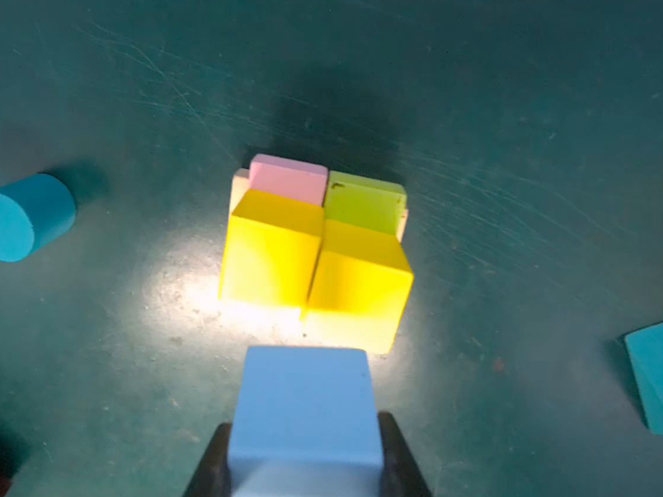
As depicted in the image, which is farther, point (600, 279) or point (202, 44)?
point (600, 279)

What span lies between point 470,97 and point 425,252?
0.216ft

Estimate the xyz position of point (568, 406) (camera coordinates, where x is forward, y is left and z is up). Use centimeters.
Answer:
(22.3, -11.8, -7.4)

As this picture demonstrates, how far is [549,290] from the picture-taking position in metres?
0.198

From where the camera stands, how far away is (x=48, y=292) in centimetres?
20.0

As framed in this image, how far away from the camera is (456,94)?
165mm

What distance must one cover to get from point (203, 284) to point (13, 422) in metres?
0.160

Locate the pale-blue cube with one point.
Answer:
[306, 410]

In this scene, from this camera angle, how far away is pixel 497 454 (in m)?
0.235

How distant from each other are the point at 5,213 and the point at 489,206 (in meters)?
0.208

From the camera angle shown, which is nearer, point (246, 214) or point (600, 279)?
point (246, 214)

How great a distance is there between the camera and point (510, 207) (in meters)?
0.183

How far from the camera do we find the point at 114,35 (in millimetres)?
154

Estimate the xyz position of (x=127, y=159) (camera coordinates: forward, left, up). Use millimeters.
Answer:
(173, 96, 39)

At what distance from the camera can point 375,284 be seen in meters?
0.129

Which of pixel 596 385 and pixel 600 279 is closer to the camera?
pixel 600 279

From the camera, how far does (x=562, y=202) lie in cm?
18.2

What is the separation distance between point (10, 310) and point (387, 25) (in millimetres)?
236
